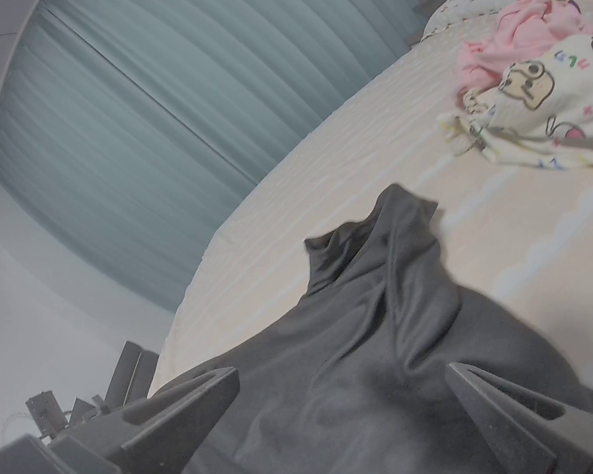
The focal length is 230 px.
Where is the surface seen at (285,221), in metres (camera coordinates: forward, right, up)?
(0.464, -0.022, 0.031)

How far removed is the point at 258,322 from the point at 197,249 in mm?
1663

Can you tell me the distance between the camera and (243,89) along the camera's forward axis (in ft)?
4.006

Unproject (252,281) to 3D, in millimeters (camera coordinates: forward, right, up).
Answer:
(402, -79, -79)

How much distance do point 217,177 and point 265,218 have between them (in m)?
1.051

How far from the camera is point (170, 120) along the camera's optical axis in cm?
128.0

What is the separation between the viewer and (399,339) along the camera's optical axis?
0.120 meters

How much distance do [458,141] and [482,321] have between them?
0.191 m

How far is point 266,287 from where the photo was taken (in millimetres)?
346

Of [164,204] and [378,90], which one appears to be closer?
[378,90]

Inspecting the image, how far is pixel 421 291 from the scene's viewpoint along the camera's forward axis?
127 millimetres

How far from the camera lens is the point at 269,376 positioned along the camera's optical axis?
0.204 meters

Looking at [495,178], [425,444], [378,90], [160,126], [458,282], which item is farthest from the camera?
[160,126]

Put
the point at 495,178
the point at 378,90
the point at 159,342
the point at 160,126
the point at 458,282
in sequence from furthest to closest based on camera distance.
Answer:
the point at 159,342
the point at 160,126
the point at 378,90
the point at 495,178
the point at 458,282

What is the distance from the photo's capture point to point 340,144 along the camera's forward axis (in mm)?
538

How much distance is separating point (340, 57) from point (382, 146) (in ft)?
3.927

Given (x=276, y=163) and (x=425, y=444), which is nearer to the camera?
(x=425, y=444)

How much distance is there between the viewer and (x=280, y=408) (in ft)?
0.559

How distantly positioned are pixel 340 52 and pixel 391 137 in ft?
3.909

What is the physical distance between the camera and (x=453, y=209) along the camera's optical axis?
16.6cm

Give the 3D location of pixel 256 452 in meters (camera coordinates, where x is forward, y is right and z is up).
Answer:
(0.150, -0.044, -0.188)

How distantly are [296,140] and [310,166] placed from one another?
0.891 m

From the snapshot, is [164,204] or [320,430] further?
[164,204]
